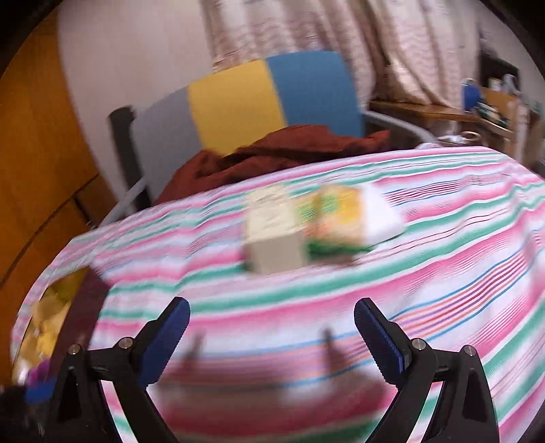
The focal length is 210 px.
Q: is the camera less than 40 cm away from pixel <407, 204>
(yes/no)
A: Yes.
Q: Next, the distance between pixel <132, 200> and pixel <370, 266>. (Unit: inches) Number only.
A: 38.4
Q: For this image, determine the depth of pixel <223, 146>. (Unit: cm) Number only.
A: 85.4
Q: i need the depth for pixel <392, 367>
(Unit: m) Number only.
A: 0.061
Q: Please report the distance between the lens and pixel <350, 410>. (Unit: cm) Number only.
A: 9.5
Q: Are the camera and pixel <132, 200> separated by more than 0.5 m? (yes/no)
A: Yes.
